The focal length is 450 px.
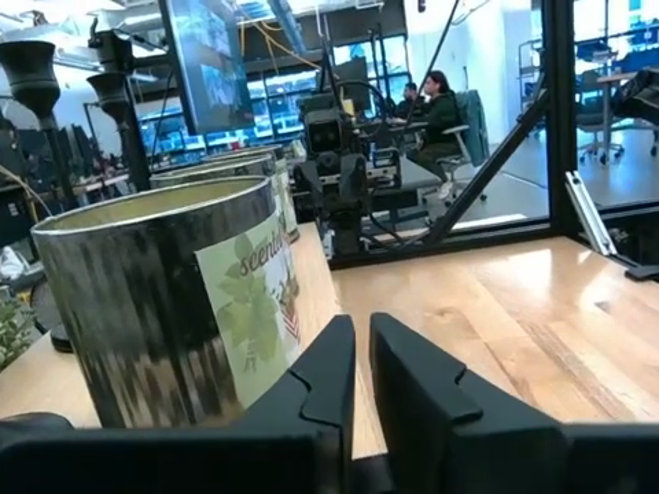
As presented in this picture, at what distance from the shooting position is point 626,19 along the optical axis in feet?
13.239

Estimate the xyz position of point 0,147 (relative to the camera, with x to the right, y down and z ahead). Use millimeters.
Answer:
(-2483, -752, 3247)

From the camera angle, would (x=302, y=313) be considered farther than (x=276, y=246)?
Yes

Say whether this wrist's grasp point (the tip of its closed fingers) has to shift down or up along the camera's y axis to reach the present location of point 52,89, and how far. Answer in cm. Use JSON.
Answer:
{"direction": "up", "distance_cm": 11.0}

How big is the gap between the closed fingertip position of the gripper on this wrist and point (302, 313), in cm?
14.7

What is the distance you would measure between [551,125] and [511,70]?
4.168 meters

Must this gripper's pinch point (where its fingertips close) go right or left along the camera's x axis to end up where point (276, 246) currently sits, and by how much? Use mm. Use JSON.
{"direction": "left", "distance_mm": 24}

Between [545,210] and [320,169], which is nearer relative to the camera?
[320,169]

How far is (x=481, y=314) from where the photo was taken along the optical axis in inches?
20.52

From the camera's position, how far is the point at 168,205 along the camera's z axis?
0.188 metres

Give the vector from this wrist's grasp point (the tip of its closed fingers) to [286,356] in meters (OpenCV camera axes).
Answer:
(-0.021, 0.016, 0.035)

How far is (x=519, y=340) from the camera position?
1.501 feet

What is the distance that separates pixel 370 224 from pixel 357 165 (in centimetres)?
28.3

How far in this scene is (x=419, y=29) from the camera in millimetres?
4460

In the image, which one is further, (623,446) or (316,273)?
(316,273)

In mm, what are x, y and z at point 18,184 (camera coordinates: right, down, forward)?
(-2289, -460, 3170)

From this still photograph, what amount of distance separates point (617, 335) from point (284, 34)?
4.494m

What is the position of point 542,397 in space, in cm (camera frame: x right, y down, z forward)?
(17.7, 12.5, 37.0)

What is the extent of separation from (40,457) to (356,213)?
723mm

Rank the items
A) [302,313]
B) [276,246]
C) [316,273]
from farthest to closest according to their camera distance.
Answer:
[316,273], [302,313], [276,246]

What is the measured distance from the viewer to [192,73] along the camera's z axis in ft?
3.144

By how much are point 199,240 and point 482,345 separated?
404mm

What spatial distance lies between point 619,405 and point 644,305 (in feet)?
0.623

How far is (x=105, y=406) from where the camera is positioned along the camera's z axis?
0.131m

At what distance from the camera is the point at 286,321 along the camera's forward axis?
0.477 ft

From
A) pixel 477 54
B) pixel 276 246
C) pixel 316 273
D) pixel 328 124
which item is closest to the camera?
pixel 276 246

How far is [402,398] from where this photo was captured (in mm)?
77
